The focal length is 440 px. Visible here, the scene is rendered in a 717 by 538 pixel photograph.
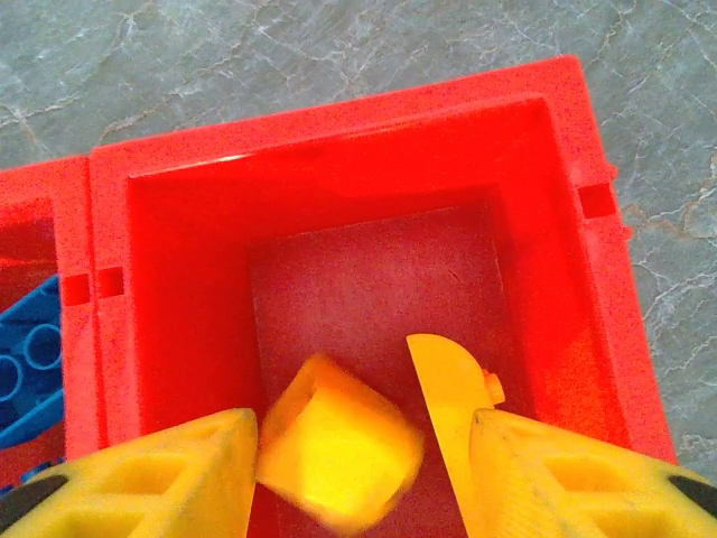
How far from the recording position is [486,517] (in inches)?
3.30

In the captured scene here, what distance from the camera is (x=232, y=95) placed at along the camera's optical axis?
19.4cm

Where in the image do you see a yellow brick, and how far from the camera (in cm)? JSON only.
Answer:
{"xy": [336, 443], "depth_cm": 11.3}

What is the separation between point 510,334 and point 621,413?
7.5 centimetres

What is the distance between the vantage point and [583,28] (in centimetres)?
18.1

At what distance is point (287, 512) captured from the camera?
0.163 meters

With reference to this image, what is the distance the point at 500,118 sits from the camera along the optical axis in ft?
0.342

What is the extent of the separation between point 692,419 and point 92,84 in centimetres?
28.6

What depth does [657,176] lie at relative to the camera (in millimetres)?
169

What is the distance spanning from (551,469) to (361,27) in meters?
0.187

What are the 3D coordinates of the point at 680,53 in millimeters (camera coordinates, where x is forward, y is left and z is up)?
(175, -128, 85)

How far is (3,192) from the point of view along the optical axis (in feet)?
0.362

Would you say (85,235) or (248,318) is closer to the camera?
(85,235)

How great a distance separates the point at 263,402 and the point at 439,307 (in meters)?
0.077

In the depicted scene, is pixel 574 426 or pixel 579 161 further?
pixel 574 426

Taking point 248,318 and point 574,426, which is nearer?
point 574,426

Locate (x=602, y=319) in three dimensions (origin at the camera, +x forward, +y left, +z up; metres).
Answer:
(0.092, -0.051, -0.012)

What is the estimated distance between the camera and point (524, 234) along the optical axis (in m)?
0.134
